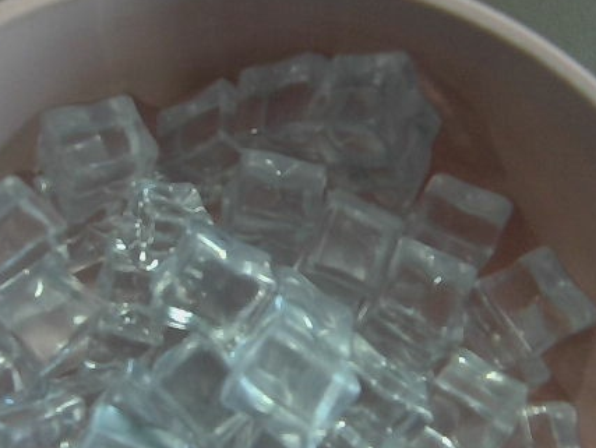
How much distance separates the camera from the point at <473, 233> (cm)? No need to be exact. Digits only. 17
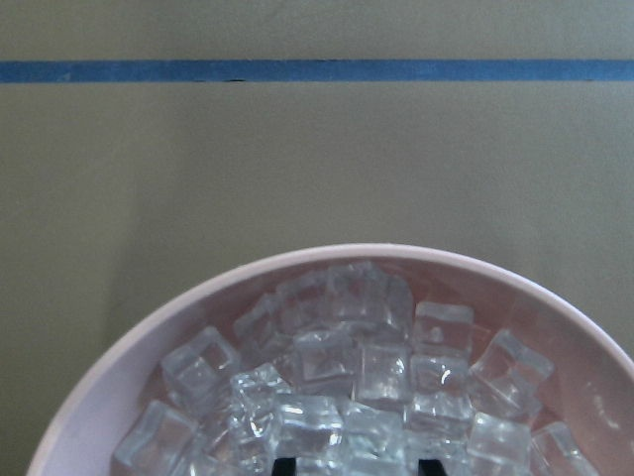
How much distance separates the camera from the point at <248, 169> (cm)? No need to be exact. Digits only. 22
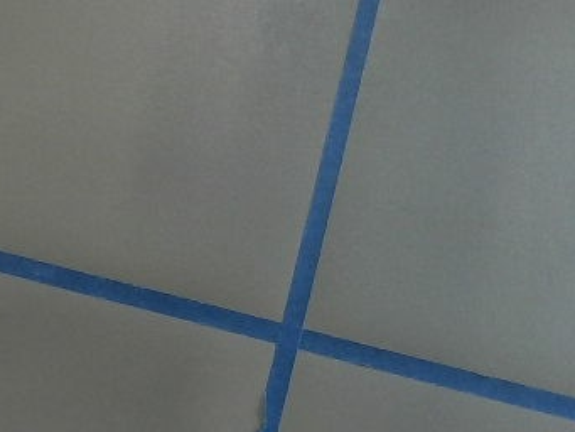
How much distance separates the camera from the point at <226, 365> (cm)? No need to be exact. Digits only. 37
